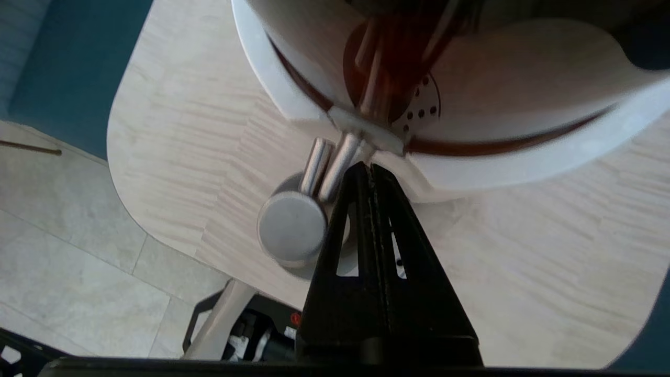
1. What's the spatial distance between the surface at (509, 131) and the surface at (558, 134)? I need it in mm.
Roughly 26 millimeters.
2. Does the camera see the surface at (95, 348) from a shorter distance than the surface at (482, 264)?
No
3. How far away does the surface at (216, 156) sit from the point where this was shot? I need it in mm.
Around 411 millimeters.
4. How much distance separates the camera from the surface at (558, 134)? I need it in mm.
Roughly 125 millimeters.
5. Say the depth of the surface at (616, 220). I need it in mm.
Close to 318 millimeters.
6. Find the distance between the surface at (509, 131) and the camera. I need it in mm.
Roughly 116 millimeters.
